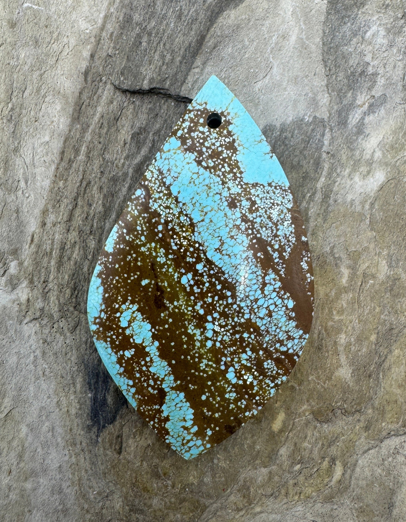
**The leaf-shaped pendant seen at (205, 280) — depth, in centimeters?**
About 6.9 cm

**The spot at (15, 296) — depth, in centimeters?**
About 7.4 cm

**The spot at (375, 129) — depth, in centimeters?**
About 7.5 cm

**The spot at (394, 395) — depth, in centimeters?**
About 7.7 cm

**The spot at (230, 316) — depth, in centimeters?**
About 6.9 cm

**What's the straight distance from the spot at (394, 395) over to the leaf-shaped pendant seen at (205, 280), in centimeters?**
About 3.6 cm

